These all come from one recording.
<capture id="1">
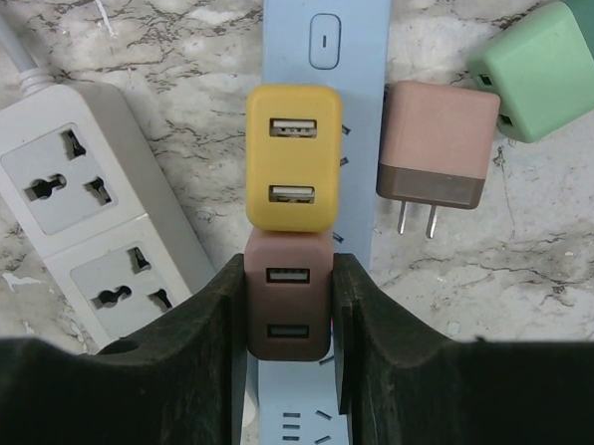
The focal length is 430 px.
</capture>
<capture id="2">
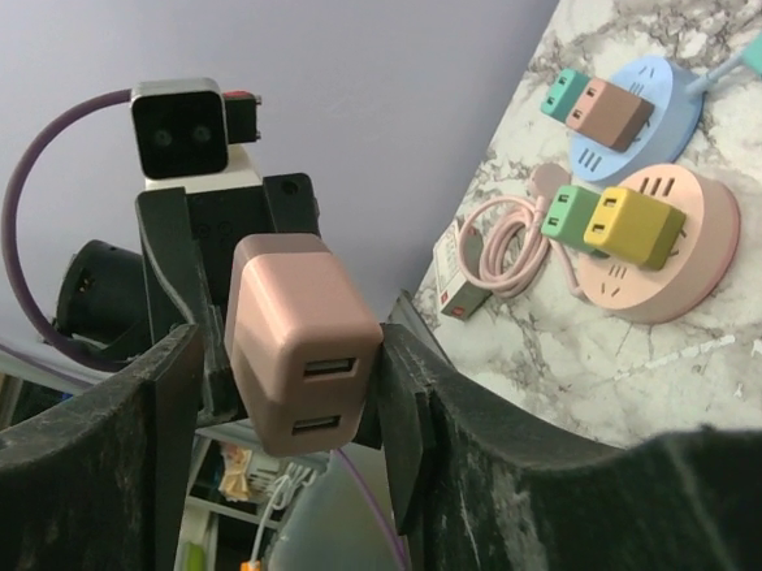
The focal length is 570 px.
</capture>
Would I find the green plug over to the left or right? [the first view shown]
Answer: right
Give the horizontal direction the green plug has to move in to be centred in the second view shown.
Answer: left
